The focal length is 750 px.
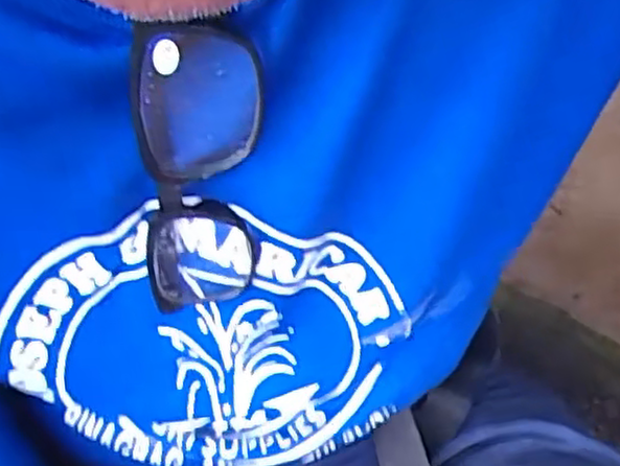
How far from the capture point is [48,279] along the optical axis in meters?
0.297

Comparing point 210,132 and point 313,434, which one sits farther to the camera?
point 313,434

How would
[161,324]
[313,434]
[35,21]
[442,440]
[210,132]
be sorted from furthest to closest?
[442,440]
[313,434]
[161,324]
[210,132]
[35,21]

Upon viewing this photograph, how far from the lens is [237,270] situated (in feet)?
0.942

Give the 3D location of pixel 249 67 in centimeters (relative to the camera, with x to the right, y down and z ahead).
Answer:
(-1.8, -4.9, 22.2)

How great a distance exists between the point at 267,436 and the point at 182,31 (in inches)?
8.59

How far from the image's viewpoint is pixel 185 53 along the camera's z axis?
21.6 cm

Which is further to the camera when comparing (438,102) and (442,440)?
(442,440)

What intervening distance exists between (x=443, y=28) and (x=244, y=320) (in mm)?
145

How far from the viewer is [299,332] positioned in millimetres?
330

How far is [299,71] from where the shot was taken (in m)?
0.227

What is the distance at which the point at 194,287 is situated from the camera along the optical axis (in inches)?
11.86

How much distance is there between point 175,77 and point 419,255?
12.2 cm

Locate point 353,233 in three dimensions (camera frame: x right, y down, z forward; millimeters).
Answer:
(16, 0, 280)

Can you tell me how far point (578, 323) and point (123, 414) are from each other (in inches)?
24.03

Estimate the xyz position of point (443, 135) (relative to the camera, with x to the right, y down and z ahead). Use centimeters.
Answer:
(4.4, -3.2, 24.7)

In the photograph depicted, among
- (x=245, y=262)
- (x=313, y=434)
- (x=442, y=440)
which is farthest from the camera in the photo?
(x=442, y=440)

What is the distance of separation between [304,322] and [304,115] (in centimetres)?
11.8

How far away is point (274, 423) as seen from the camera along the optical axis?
1.195 feet

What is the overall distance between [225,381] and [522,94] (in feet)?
0.614

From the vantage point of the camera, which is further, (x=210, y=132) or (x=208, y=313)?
(x=208, y=313)

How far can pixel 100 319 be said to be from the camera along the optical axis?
0.313m

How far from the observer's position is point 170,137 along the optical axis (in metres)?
0.231
